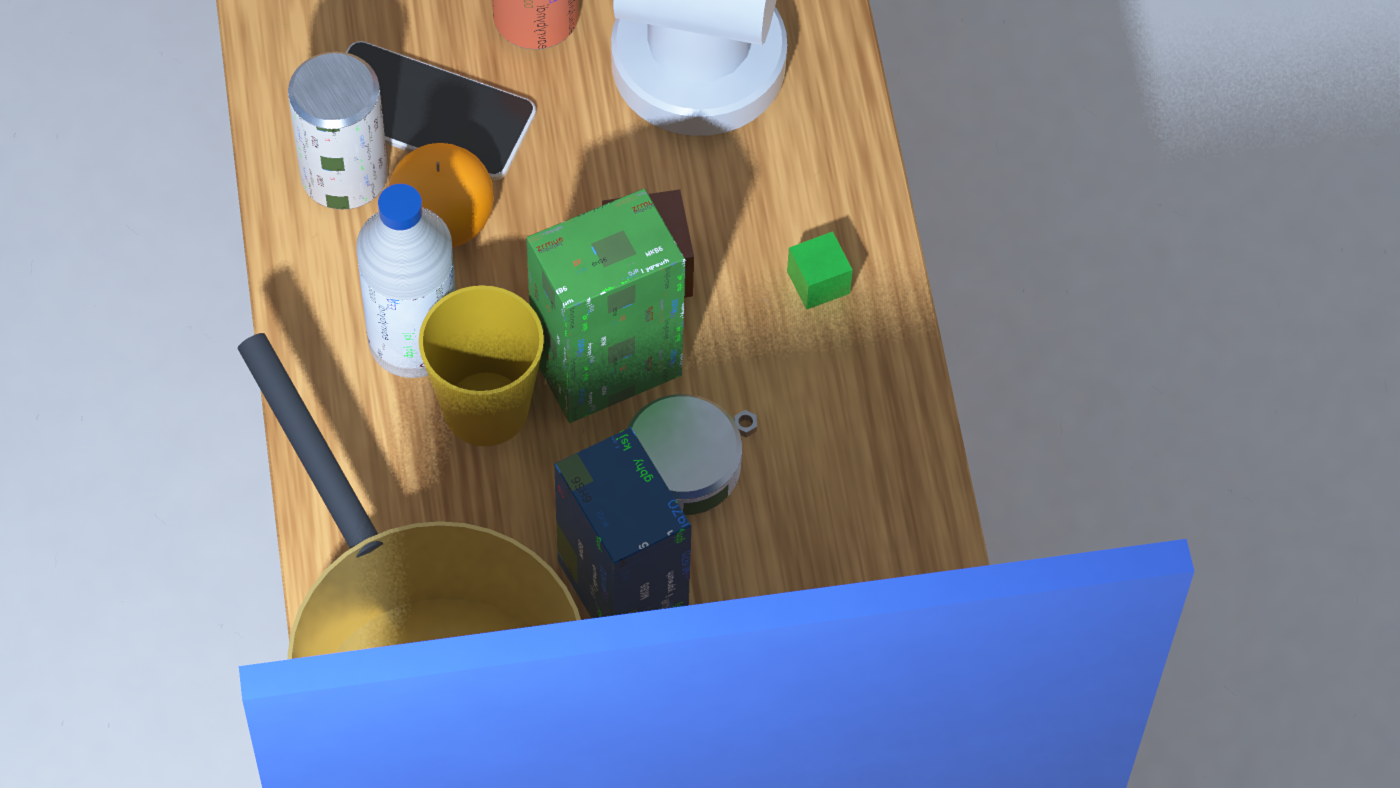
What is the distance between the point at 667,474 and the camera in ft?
8.652

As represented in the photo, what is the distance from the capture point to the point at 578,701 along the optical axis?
2.049 m

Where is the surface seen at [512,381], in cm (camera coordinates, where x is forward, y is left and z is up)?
(270.5, 13.7, 0.9)

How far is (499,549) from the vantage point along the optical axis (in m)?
2.538

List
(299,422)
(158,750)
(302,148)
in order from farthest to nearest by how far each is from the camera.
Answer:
(158,750)
(302,148)
(299,422)

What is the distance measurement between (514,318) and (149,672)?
0.761 metres

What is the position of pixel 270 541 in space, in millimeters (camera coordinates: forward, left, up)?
(3312, 384, -132)

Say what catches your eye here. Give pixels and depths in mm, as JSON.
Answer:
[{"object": "phone", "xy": [446, 109], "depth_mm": 2810}, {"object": "cup", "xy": [482, 361], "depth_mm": 2697}]

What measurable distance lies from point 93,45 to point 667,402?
3.633ft

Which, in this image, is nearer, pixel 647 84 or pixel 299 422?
pixel 299 422

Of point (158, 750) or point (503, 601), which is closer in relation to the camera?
point (503, 601)

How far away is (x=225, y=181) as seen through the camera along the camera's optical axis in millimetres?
3488

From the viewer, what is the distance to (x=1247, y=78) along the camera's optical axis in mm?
3564

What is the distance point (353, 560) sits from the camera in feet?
8.285

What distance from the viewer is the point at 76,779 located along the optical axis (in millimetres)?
3201

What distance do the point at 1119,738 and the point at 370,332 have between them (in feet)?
2.352

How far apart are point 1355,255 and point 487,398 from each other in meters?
1.171

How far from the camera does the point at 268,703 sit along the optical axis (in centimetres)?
198.6
